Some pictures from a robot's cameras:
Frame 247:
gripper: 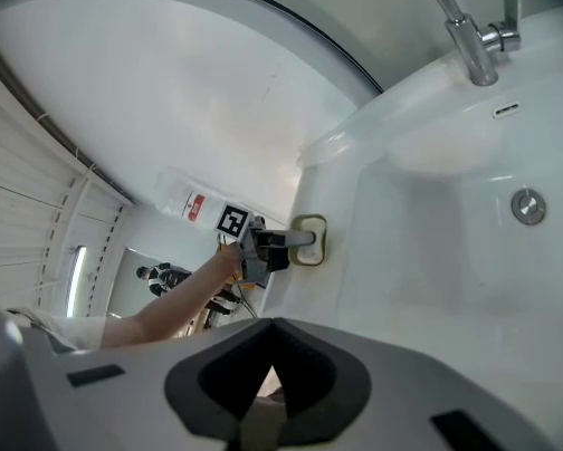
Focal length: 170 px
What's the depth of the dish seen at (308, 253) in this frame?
~12.8 inches

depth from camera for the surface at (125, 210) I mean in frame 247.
~113.3 inches

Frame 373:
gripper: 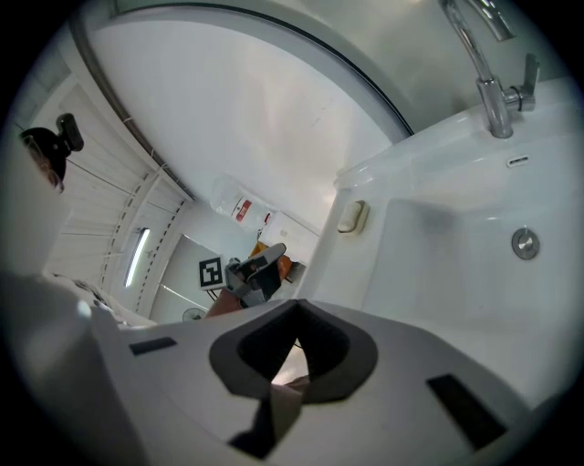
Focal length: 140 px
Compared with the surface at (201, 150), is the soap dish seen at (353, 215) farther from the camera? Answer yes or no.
no

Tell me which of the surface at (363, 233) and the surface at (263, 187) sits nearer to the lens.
the surface at (363, 233)

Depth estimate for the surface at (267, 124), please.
~16.3 inches

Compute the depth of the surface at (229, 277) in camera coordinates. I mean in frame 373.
~9.3 inches

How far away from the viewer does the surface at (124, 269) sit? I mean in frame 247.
~115.4 inches

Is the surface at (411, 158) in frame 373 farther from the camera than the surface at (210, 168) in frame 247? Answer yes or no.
no

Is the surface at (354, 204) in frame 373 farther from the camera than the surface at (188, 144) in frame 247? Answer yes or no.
no

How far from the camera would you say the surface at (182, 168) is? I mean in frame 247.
~36.8 inches

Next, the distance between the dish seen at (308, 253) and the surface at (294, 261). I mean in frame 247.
~1.6 inches

